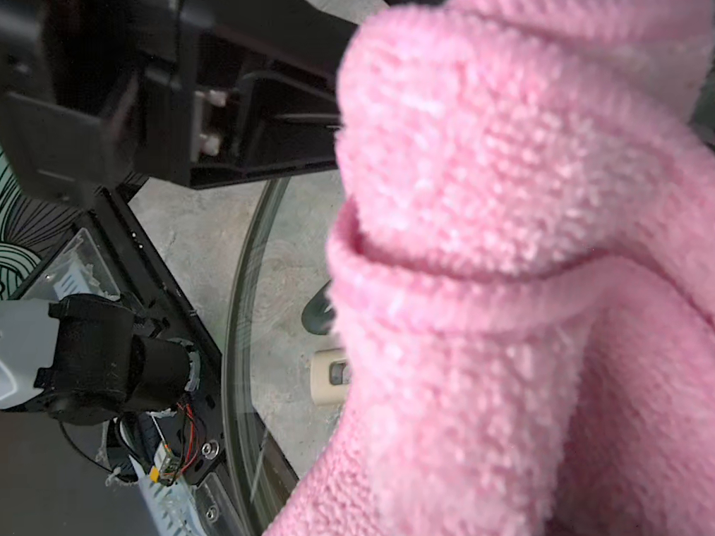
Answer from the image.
**From the camera, how far is the cloth at (535, 228)?**
0.055 meters

**Distance of the spot at pixel (186, 155) from the lens?**
0.130 meters

**Distance, the spot at pixel (75, 334) to the cloth at (535, 228)?**
0.449 meters

**How far is the spot at pixel (473, 207) from me, looking through this camera?**
0.056 meters

**So how far away from us is the spot at pixel (20, 525) in this picture?**
0.606 meters

**For this image, determine the depth of the spot at pixel (195, 358).**
0.541 meters

**Distance between the spot at pixel (675, 47) and the spot at pixel (186, 155) please**
0.113 meters

